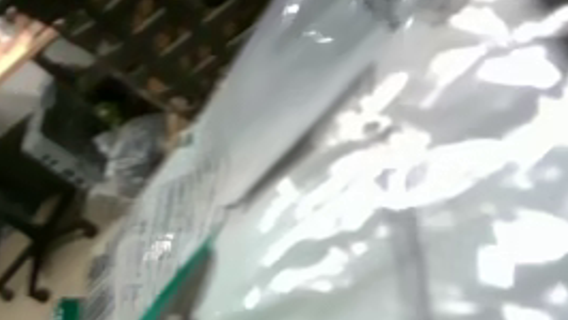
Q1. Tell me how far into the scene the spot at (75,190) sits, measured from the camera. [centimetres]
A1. 252.9

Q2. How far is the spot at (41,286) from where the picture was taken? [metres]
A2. 2.422

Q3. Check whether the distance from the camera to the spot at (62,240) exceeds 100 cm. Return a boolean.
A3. True

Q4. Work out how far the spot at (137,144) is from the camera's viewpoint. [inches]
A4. 81.1

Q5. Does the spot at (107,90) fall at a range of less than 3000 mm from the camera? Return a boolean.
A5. True

